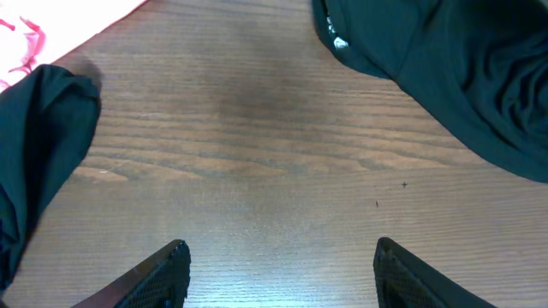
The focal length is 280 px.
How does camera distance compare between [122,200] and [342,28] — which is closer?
[122,200]

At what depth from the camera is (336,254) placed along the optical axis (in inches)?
11.04

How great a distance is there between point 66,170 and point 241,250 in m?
0.187

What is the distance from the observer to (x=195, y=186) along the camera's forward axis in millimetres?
283

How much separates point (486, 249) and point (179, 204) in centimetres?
32.6

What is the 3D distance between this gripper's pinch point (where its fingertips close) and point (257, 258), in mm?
192

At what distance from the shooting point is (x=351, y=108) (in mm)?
315

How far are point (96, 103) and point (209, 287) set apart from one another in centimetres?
21.9

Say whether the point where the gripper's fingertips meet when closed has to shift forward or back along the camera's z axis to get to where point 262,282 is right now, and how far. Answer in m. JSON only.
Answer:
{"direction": "forward", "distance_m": 0.174}

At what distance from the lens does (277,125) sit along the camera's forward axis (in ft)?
0.997

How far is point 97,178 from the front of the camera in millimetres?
276

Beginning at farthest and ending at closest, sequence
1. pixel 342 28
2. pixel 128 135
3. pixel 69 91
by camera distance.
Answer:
pixel 342 28 > pixel 128 135 > pixel 69 91

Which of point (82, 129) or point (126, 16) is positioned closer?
point (82, 129)

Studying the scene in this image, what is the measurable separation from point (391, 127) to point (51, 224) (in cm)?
36.3

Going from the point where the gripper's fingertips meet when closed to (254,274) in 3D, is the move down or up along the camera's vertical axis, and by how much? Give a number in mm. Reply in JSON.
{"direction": "down", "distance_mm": 83}

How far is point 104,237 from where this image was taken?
0.266m

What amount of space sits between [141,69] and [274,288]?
270mm

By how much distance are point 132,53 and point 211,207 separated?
193mm

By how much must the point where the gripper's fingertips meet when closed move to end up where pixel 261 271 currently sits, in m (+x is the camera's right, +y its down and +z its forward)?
(-0.013, 0.081, 0.176)

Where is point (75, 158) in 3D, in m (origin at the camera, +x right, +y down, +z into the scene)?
(-0.198, 0.004, 0.272)

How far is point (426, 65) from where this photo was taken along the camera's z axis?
296mm

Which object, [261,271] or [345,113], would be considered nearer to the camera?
[261,271]

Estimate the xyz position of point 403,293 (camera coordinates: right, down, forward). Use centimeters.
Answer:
(3.0, 3.2, 6.4)

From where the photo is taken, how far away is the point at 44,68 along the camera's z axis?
0.236 metres

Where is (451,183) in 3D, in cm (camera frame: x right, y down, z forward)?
(19.5, 3.2, 30.6)

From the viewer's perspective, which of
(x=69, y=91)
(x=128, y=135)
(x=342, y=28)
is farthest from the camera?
(x=342, y=28)

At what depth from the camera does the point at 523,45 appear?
0.997 ft
